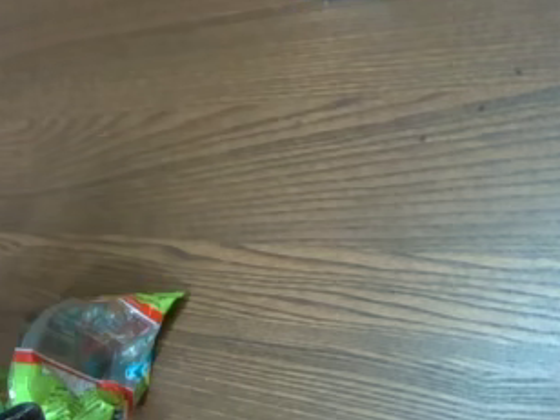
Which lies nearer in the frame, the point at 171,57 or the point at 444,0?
the point at 444,0

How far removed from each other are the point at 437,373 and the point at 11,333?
0.403 meters

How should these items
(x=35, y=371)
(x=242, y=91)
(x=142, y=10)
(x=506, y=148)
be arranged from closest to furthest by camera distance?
(x=506, y=148)
(x=35, y=371)
(x=242, y=91)
(x=142, y=10)

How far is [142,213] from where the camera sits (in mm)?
530

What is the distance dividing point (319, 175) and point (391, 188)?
0.061 m

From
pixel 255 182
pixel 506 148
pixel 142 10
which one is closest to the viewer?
pixel 506 148

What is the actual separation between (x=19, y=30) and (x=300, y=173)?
0.430 meters

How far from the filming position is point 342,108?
1.508 ft

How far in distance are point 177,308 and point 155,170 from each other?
0.426 feet

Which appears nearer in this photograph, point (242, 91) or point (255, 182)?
point (255, 182)

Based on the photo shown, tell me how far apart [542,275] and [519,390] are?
0.072 meters

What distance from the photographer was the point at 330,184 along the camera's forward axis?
446mm

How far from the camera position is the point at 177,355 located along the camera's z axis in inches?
18.52

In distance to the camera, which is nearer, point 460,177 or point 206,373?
point 460,177

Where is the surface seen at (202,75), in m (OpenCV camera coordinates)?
(-0.068, -0.121, 0.541)

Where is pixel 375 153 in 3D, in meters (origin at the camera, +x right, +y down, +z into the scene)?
(0.071, -0.042, 0.434)

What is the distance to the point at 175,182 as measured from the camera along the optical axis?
521 mm

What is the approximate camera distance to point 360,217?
426 millimetres

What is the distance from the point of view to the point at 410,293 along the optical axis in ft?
1.287

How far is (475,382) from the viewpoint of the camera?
0.356 metres

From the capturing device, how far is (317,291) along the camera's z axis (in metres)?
0.427

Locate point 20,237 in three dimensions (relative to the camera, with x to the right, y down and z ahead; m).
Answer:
(-0.252, 0.027, 0.599)

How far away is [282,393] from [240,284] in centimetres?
9.0
